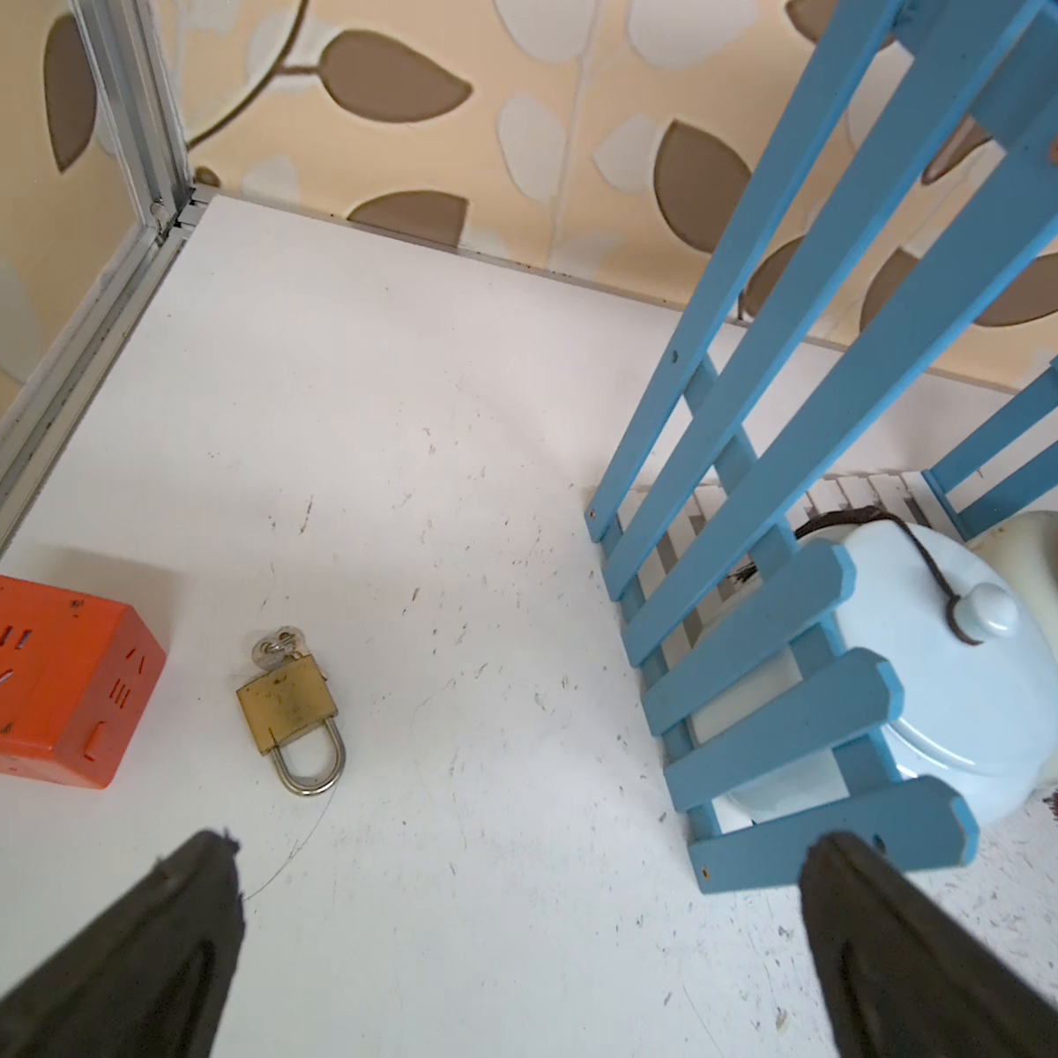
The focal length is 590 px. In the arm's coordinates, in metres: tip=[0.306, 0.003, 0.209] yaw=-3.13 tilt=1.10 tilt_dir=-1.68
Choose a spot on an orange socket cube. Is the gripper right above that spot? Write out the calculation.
Orange socket cube: pixel (23, 677)
Going straight down, the gripper lands at: (420, 933)
Gap right in the image ≈ -0.155 m
Gap up in the image ≈ 0.070 m
Image right, in the arm's axes = (cos(yaw), sin(yaw)) = (cos(-3.13), sin(-3.13)) = (-1.000, -0.012)
Image up, in the arm's axes = (-sin(yaw), cos(yaw)) = (0.012, -1.000)
Move = gap right · image right + gap up · image up = -0.155 · (-1.000, -0.012) + 0.070 · (0.012, -1.000) = (0.156, -0.068) m
Target = tip + move = (0.306, 0.003) + (0.156, -0.068) = (0.462, -0.065) m
Length of the move = √(0.156² + (-0.068)²) = 0.170 m
Lined up (within 0.02 m)? 0.170 ≥ 0.02, so no
